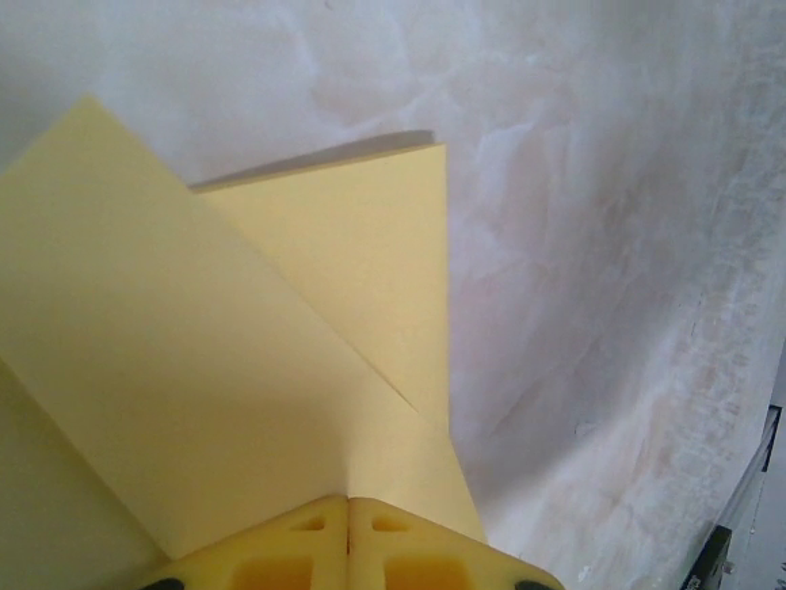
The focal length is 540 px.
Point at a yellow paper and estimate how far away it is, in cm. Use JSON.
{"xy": [221, 407], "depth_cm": 7.1}
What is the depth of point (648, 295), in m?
0.187
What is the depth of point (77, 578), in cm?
6.3
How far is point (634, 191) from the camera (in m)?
0.158
